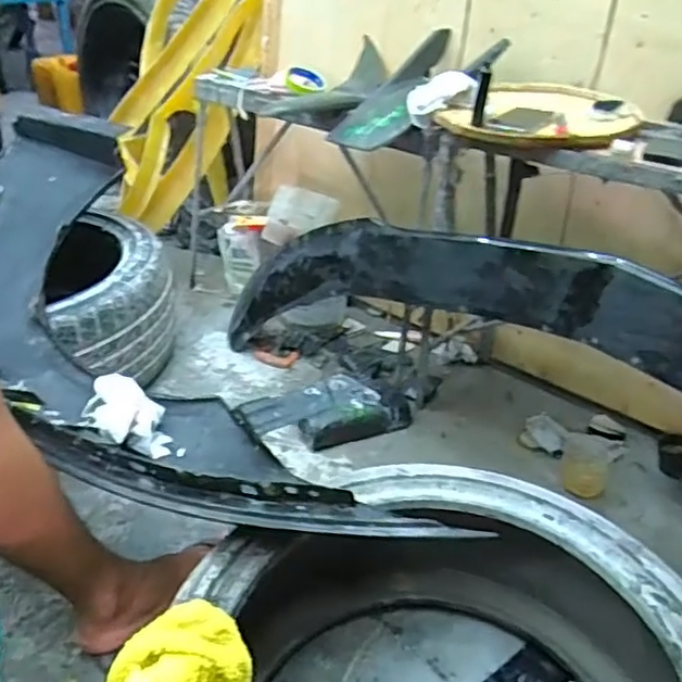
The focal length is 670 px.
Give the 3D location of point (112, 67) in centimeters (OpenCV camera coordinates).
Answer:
(-74.9, -89.5, 218.6)

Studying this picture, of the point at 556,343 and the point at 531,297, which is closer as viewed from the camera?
the point at 531,297

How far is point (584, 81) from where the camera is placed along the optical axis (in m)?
1.199

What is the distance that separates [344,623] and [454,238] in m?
0.605

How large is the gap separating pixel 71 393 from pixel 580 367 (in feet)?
3.131

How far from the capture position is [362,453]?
123.3cm

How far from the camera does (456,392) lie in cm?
140.8

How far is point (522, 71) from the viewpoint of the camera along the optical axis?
127.2cm

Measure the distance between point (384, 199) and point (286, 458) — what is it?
68.2 cm

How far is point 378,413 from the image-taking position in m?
1.273

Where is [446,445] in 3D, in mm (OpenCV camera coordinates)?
(198, 196, 1249)

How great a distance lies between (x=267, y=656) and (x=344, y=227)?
2.374ft

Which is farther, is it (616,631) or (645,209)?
(645,209)

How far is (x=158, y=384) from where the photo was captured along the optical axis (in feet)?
4.622

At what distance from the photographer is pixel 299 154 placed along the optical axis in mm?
1707

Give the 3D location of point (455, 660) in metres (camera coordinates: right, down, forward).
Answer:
(0.154, 0.430, 0.896)

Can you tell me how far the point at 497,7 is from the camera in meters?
1.278

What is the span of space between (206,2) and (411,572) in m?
1.532

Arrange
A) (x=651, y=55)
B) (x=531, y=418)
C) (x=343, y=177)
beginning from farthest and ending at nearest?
1. (x=343, y=177)
2. (x=531, y=418)
3. (x=651, y=55)

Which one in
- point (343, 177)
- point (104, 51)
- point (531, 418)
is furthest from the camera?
point (104, 51)

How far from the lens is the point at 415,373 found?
4.443 ft

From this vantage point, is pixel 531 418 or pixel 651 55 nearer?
pixel 651 55

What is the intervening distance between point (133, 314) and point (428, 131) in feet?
2.109
